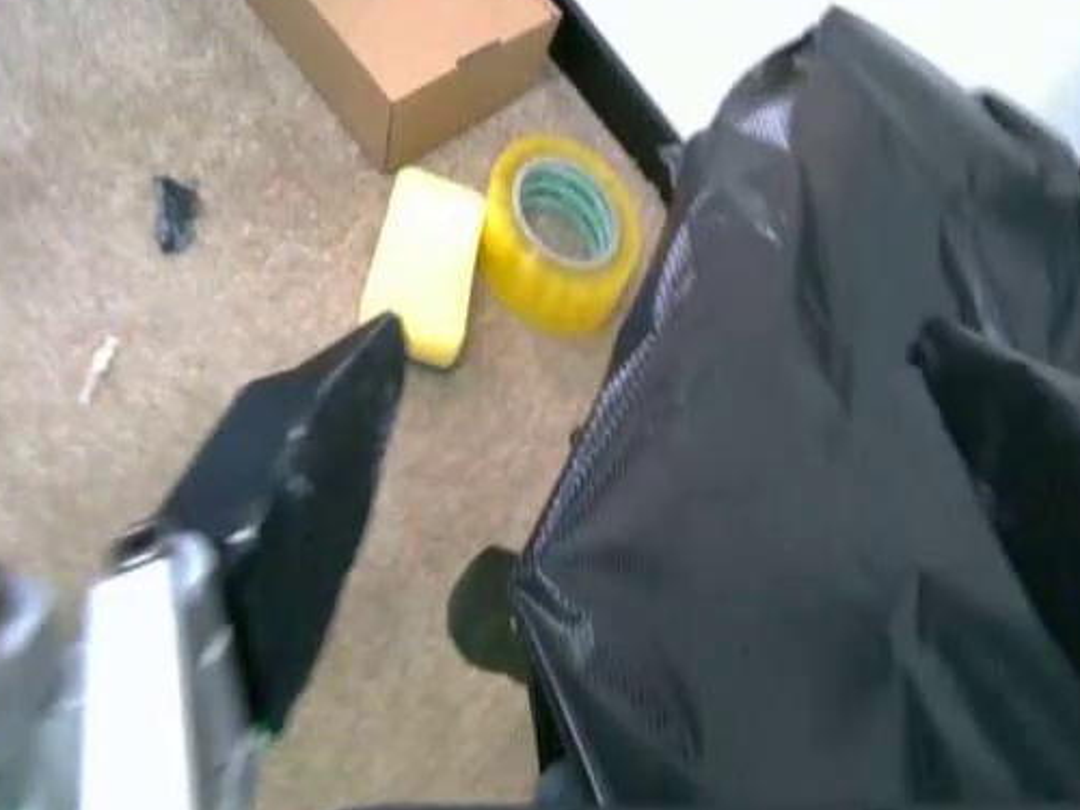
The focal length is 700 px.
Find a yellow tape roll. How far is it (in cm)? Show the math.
Location: (547, 178)
Endpoints: (483, 226), (638, 243)
Size in pixels = √((638 − 483)² + (243 − 226)²) = 156 px
True size ≈ 12.1 cm
Depth = focal length × true size ÷ size in pixels = 700 × 12.1 ÷ 156 = 54.3 cm
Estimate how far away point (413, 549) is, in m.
0.42
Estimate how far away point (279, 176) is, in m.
0.51
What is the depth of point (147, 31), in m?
0.53
